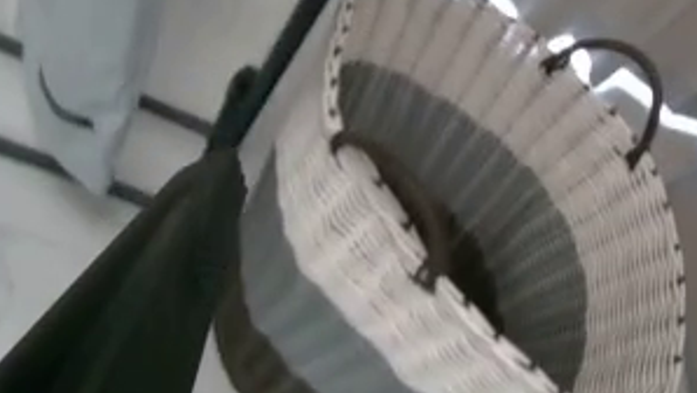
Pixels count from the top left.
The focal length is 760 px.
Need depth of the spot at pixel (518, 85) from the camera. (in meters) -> approx. 0.829 meters
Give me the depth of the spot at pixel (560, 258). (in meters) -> approx. 0.870 meters
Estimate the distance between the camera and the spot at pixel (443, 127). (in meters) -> approx. 0.924 meters
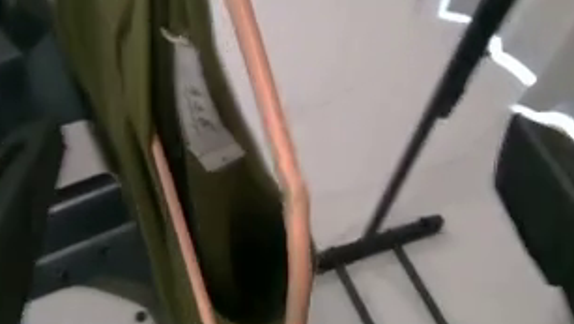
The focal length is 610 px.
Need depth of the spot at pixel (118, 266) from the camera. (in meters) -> approx. 0.405 meters
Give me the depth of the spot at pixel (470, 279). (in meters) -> approx. 1.326 meters
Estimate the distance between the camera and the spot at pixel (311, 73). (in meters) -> approx. 1.605 meters
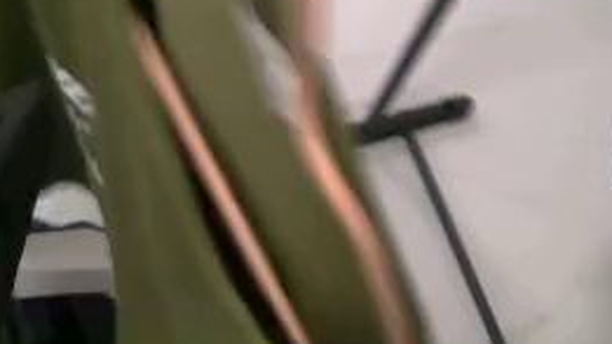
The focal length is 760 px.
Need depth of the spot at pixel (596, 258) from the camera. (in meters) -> approx. 1.282 meters
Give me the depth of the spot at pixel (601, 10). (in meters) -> approx. 1.471 meters
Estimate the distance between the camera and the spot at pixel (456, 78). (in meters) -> approx. 1.359 meters
